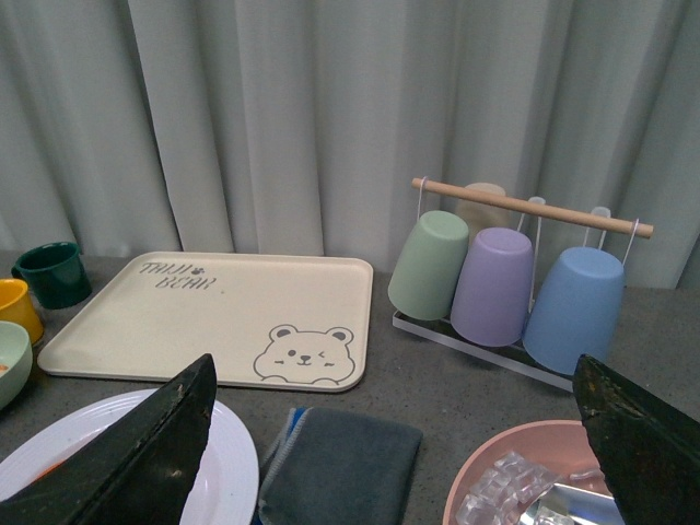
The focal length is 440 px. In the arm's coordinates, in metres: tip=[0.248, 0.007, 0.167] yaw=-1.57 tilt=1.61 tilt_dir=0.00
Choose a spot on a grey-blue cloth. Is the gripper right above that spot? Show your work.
Grey-blue cloth: at (339, 467)
Going straight down, the gripper lands: below the picture
Offset right in the picture: about -0.026 m
Offset up in the picture: about 0.171 m
Picture right, in the arm's axes = (cos(yaw), sin(yaw)) = (cos(-1.57), sin(-1.57)) = (0.001, -1.000)
Picture up, in the arm's axes = (-sin(yaw), cos(yaw)) = (1.000, 0.001)
Move = offset right * picture right + offset up * picture up = -0.026 * (0.001, -1.000) + 0.171 * (1.000, 0.001) = (0.171, 0.026) m
Target = tip + move = (0.248, 0.007) + (0.171, 0.026) = (0.419, 0.033) m
Length of the move = sqrt(0.171^2 + 0.026^2) = 0.173 m
Lined up (within 0.02 m)? 0.173 >= 0.02, so no
